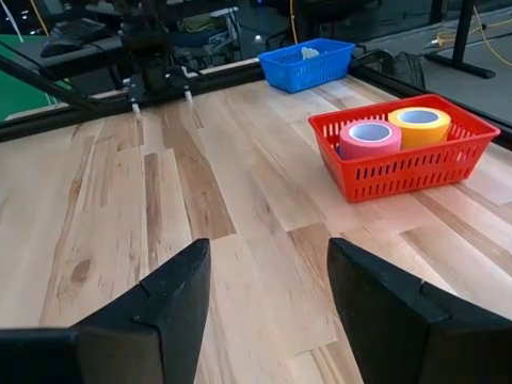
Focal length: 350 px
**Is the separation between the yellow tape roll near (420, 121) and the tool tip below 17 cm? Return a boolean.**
false

